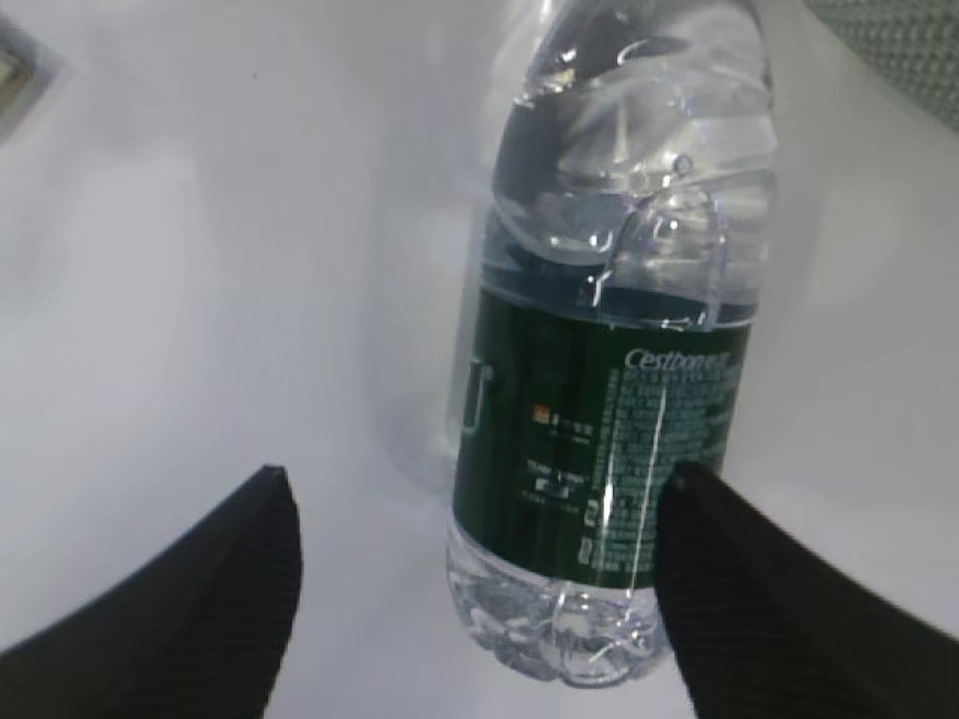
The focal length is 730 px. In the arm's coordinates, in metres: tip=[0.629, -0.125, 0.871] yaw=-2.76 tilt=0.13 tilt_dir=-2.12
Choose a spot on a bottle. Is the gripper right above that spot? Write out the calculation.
Bottle: pixel (624, 216)
Going straight down, the gripper lands at: (453, 389)
Offset right in the picture: about 0.031 m
Offset up in the picture: about 0.039 m
Picture right, in the arm's axes = (cos(yaw), sin(yaw)) = (cos(-2.76), sin(-2.76)) = (-0.928, -0.372)
Picture up, in the arm's axes = (-sin(yaw), cos(yaw)) = (0.372, -0.928)
Move = offset right * picture right + offset up * picture up = 0.031 * (-0.928, -0.372) + 0.039 * (0.372, -0.928) = (-0.014, -0.048) m
New position = tip + move = (0.629, -0.125) + (-0.014, -0.048) = (0.615, -0.173) m
Distance to move = sqrt((-0.014)^2 + (-0.048)^2) = 0.050 m
Lined up (within 0.02 m)? 0.050 >= 0.02, so no
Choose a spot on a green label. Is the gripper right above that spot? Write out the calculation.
Green label: pixel (585, 411)
Going straight down, the gripper lands at: (453, 389)
Offset right in the picture: about 0.022 m
Offset up in the picture: about 0.005 m, after correcting for the viewing angle (in raw pixels, the point is below the landing spot)
Picture right, in the arm's axes = (cos(yaw), sin(yaw)) = (cos(-2.76), sin(-2.76)) = (-0.928, -0.372)
Picture up, in the arm's axes = (-sin(yaw), cos(yaw)) = (0.372, -0.928)
Move = offset right * picture right + offset up * picture up = 0.022 * (-0.928, -0.372) + 0.005 * (0.372, -0.928) = (-0.019, -0.013) m
New position = tip + move = (0.629, -0.125) + (-0.019, -0.013) = (0.610, -0.138) m
Distance to move = sqrt((-0.019)^2 + (-0.013)^2) = 0.023 m
Lined up (within 0.02 m)? 0.023 >= 0.02, so no
